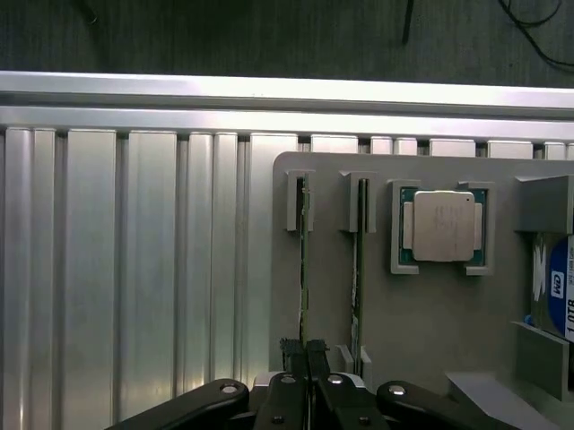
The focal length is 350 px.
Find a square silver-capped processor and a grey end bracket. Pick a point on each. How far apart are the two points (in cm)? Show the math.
Square silver-capped processor: at (443, 223), depth: about 21.4 cm
Grey end bracket: at (293, 175), depth: about 20.5 cm
Offset across the image: about 9.5 cm
Depth offset = 21.4 - 20.5 = 0.9 cm
Straight-line distance = sqrt(offset across the image^2 + depth offset^2) = sqrt(9.5^2 + 0.9^2) = 9.5 cm
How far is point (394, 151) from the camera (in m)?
0.237
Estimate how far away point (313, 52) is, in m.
1.078
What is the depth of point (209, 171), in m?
0.232
